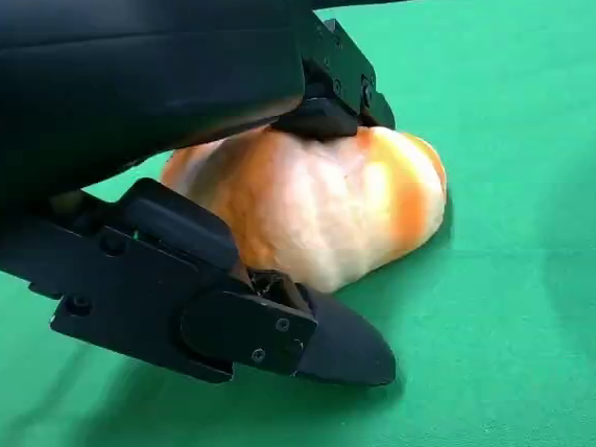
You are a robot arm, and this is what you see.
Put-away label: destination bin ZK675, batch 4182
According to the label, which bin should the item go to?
Bin ZK675
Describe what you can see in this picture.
Black robot gripper fingers reach in from the left side of the view. Between and behind them is a rounded orange and cream object that looks like a bread roll or a toy version of one. It rests on a plain green surface.
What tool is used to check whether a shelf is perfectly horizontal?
A spirit level
If I'm looking through this camera, how far away is the bread at (328, 206)? Answer in a sentence.
The bread at (328, 206) is at a depth of 4.6 inches.
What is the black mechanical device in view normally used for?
Grasping and holding objects
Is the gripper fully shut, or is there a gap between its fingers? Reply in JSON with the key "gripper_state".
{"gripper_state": "gap between fingers"}
